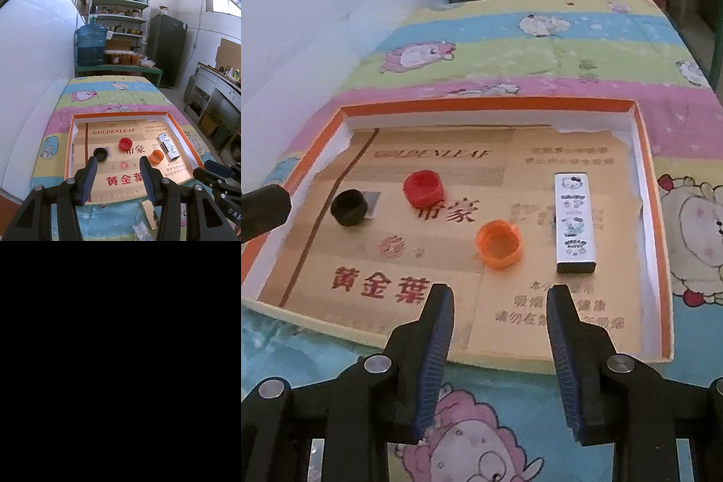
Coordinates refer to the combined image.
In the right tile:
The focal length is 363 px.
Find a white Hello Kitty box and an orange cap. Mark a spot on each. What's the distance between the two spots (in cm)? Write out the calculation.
White Hello Kitty box: pixel (574, 229), depth ≈ 23.3 cm
Orange cap: pixel (499, 243), depth ≈ 24.2 cm
Gap in the image plane ≈ 5.0 cm
Depth gap = 24.2 − 23.3 = 0.9 cm
Straight-line distance = √(gap in the image plane² + depth gap²) = √(5.0² + 0.9²) = 5.1 cm
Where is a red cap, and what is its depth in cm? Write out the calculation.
Pixel: (424, 187)
Opposite edges: (406, 197), (440, 180)
Apparent span = √((440 − 406)² + (197 − 180)²) = 38 px
Actual span ≈ 3.0 cm
Distance = focal length × actual span / apparent span = 363 × 3.0 / 38 = 28.7 cm
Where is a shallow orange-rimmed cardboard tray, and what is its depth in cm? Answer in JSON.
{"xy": [655, 221], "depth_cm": 21.7}
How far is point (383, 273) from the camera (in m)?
0.241
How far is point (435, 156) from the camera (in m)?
0.318
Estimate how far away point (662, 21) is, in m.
0.517
